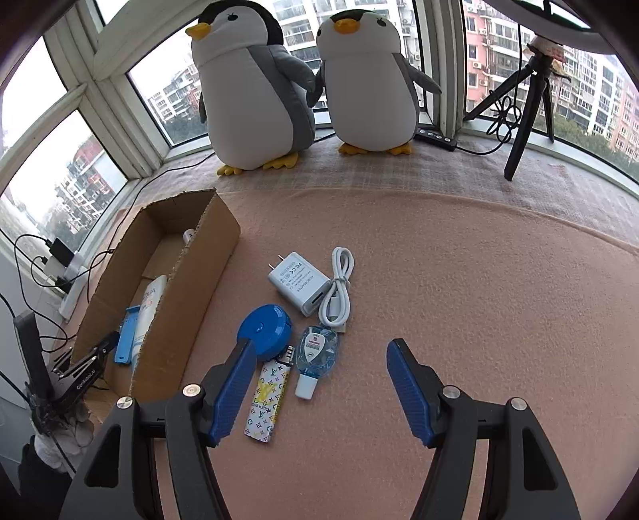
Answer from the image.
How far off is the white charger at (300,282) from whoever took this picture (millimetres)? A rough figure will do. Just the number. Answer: 201
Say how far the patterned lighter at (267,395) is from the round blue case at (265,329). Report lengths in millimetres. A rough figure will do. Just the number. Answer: 52
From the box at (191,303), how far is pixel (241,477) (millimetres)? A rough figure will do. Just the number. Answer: 161
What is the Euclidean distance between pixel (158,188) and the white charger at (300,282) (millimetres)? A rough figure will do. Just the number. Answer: 484
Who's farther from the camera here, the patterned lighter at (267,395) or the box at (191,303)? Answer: box
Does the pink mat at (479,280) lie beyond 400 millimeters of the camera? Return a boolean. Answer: false
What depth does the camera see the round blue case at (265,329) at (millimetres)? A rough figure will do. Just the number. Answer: 187
